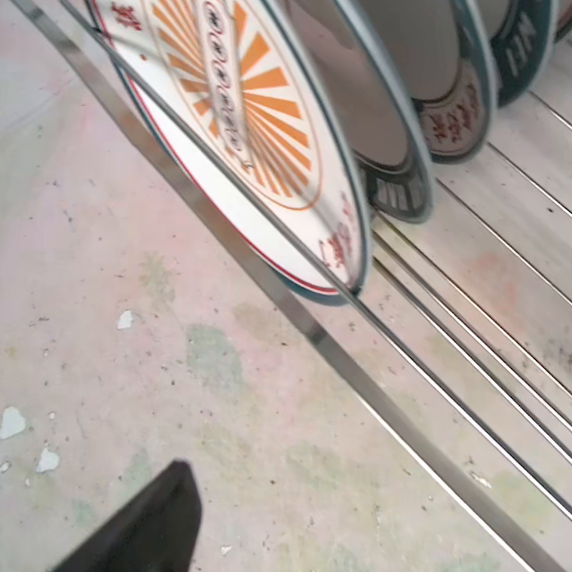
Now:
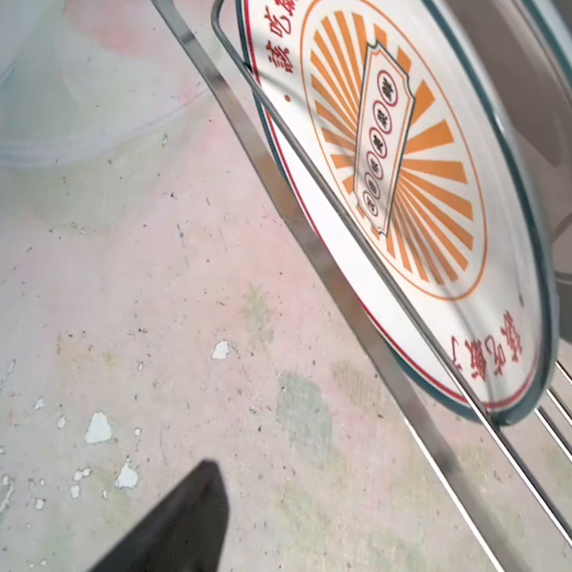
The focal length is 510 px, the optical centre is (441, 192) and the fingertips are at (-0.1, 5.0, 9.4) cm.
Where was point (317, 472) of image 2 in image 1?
[232, 407]
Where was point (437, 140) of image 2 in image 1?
[258, 53]
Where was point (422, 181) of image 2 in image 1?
[260, 97]
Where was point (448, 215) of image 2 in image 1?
[285, 123]
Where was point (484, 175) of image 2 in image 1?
[292, 67]
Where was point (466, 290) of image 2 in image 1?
[317, 189]
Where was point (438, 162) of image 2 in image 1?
[265, 74]
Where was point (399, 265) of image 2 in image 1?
[268, 191]
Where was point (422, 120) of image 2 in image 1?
[244, 38]
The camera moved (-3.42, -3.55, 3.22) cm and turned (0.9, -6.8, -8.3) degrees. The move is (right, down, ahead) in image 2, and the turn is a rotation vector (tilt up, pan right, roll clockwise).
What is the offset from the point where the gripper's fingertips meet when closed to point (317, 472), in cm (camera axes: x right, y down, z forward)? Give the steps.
Same point in image 1: (232, 407)
Lens distortion: small
With the camera's turn undone = (232, 407) rotated by (-0.9, 6.8, 8.3) degrees = (271, 380)
Parallax in y = 380 - 472 = -92 px
Pixels from centre = 380 - 192 = 188 px
Depth = (focal length * move down - pixels from centre * move ahead) / parallax = (510 * (-3.55) - 188 * 3.22) / (-92) = (-1810.5 - 605.36) / (-92) = -2415.86 / (-92) = 26.3 cm
Right of the camera: about -6.4 cm
Down from the camera: about 13.5 cm
From the fingertips = (right, down, depth) - fingertips = (-6.4, 13.5, 26.3) - (-0.1, 5.0, 9.4) = (-6.3, 8.5, 16.9) cm
Is that point where the fingertips would close? no
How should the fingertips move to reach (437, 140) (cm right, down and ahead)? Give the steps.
Same point in image 1: (258, 53)
Lens distortion: small
With the camera's turn undone = (258, 53) rotated by (-0.9, 6.8, 8.3) degrees = (345, 46)
Parallax in y = 46 - 140 = -94 px
Pixels from centre = 46 - 192 = -146 px
Depth = (focal length * move down - pixels from centre * move ahead) / parallax = (510 * (-3.55) - (-146) * 3.22) / (-94) = (-1810.5 - (-470.12)) / (-94) = -1340.38 / (-94) = 14.3 cm
Right of the camera = (x - centre x) * depth / focal length = (437 - 441) * 14.3 / 510 = -0.1 cm
Down from the camera = (y - centre y) * depth / focal length = (140 - 192) * 14.3 / 510 = -1.5 cm
From the fingertips = (right, down, depth) - fingertips = (-0.1, -1.5, 14.3) - (-0.1, 5.0, 9.4) = (0.0, -6.5, 4.9) cm
Is that point where the fingertips would close? no
